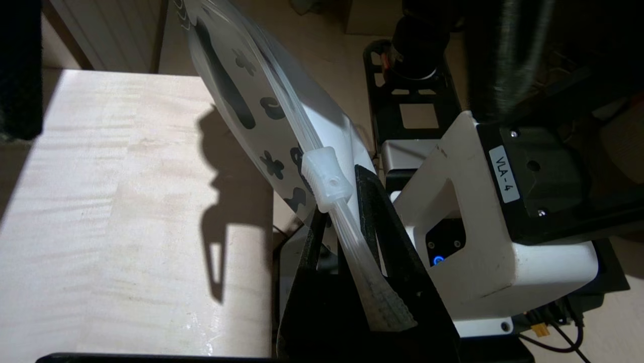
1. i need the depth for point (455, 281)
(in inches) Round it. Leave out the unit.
11
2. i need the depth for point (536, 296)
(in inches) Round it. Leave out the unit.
10
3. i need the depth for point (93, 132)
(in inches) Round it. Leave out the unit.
12
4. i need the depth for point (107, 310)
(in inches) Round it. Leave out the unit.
9
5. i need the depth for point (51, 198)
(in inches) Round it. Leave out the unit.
10
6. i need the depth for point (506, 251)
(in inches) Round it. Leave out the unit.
8
